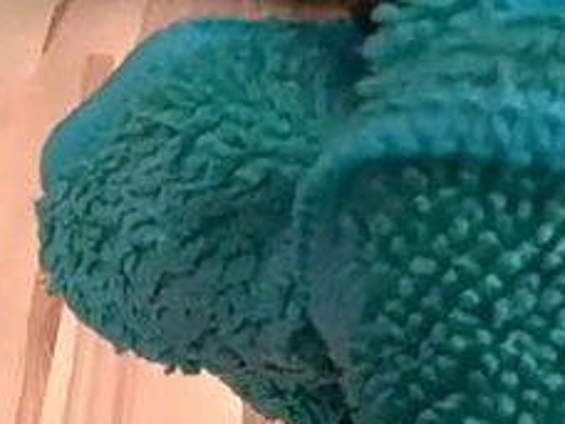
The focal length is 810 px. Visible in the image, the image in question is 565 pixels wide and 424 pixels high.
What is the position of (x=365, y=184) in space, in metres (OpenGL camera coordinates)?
(0.007, 0.002, -0.070)

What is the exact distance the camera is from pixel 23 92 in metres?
0.505

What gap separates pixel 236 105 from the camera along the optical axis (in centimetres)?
10.1

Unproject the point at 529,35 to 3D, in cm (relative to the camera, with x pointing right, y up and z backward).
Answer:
(2.1, 1.5, -6.6)

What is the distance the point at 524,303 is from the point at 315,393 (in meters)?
0.043

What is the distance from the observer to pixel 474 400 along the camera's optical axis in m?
0.063

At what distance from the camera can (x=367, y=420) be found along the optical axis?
70 millimetres

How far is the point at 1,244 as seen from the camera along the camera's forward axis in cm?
43.7

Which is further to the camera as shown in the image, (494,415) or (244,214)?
(244,214)

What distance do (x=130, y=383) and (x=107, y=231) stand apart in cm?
29.5

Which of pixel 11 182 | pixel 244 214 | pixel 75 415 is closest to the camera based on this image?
pixel 244 214

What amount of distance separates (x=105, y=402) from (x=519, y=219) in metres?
0.342

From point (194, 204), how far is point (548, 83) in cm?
4.9

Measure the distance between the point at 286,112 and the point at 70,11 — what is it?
0.488 metres

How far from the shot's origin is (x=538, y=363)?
6.2 cm

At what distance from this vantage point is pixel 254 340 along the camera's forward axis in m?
0.099

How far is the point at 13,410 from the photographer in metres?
0.379

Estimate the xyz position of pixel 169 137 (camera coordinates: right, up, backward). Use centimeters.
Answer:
(-1.3, 0.9, -10.3)

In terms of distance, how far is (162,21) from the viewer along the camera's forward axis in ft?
1.800

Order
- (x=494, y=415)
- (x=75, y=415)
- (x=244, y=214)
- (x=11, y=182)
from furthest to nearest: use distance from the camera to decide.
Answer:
(x=11, y=182)
(x=75, y=415)
(x=244, y=214)
(x=494, y=415)

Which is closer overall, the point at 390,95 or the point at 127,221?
the point at 390,95
